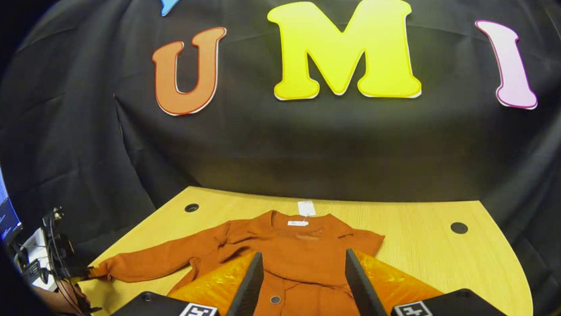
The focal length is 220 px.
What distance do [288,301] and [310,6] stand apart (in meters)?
0.746

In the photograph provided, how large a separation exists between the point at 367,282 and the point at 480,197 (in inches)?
27.84

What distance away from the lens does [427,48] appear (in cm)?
36.2

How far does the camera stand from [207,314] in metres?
0.063

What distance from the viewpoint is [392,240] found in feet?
1.426

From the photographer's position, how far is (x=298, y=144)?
1.873 feet

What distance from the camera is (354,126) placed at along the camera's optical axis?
498 mm

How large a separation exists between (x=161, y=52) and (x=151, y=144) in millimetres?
407

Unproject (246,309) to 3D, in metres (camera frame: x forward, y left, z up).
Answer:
(0.086, 0.021, -0.090)

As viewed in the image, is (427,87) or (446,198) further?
(446,198)

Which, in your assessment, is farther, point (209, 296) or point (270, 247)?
point (270, 247)

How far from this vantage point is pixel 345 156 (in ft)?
1.797

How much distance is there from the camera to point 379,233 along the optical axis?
0.470 metres

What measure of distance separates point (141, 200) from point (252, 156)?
2.075ft

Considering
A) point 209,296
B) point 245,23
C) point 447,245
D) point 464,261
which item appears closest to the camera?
point 209,296

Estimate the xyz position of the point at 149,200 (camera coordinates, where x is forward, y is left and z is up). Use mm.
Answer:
(857, 619, -216)

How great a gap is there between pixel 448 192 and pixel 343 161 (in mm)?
360

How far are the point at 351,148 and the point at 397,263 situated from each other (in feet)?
1.112

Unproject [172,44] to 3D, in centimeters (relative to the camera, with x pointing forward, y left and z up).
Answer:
(52.9, 35.3, 40.8)

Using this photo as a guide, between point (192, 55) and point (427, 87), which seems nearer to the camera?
point (427, 87)

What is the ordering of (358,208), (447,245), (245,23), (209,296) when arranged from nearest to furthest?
(209,296)
(447,245)
(245,23)
(358,208)

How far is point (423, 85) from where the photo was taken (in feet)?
1.313

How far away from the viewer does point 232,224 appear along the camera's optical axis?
0.590 m
